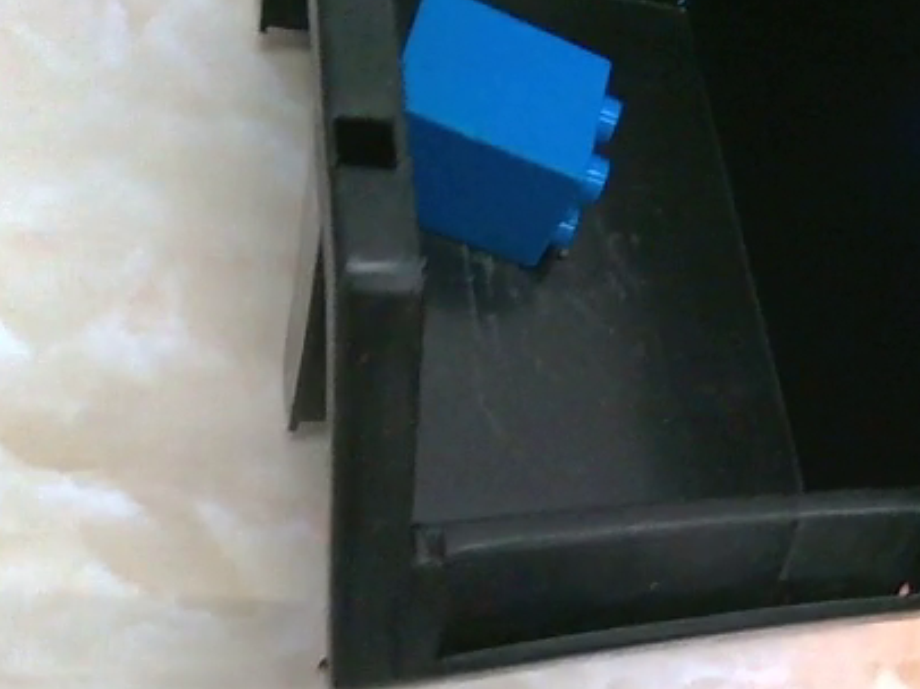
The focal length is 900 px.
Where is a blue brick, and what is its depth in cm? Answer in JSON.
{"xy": [499, 118], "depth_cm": 16.4}
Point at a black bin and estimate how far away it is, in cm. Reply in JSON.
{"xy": [377, 381], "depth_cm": 10.2}
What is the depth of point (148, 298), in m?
0.165
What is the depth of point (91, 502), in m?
0.150
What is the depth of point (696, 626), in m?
0.148
